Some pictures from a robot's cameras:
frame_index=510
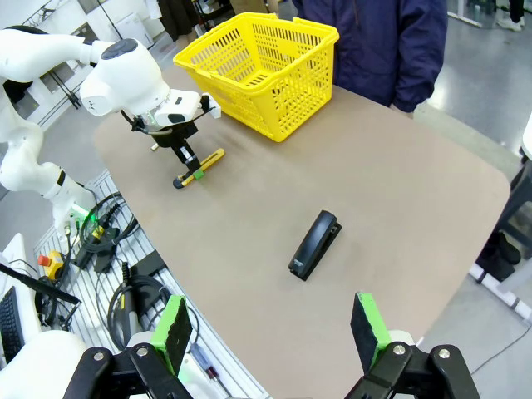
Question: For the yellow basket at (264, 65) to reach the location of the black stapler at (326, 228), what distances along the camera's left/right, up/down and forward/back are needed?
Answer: right 10.2 centimetres, down 44.9 centimetres, back 34.0 centimetres

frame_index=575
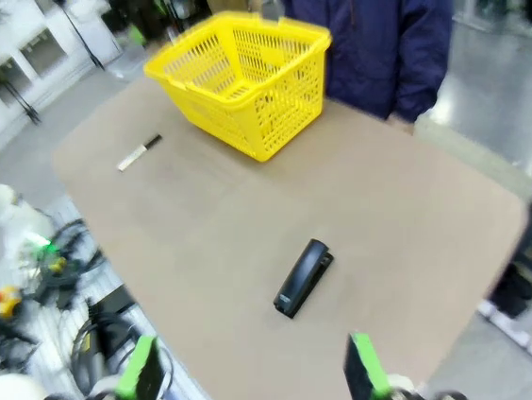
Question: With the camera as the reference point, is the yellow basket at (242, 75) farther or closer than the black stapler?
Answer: farther

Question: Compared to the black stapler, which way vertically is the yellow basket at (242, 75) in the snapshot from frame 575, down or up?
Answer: up

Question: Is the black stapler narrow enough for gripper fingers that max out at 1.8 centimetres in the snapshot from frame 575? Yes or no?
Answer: no

